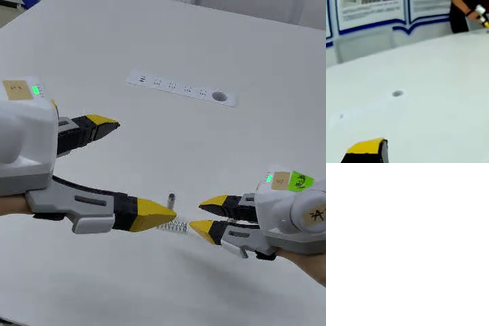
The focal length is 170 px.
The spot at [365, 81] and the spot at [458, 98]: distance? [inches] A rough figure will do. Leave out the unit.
16
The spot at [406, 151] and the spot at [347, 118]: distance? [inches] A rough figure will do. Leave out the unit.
9
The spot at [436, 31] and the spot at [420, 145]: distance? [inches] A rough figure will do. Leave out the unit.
96
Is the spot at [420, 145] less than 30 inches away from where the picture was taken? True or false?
True
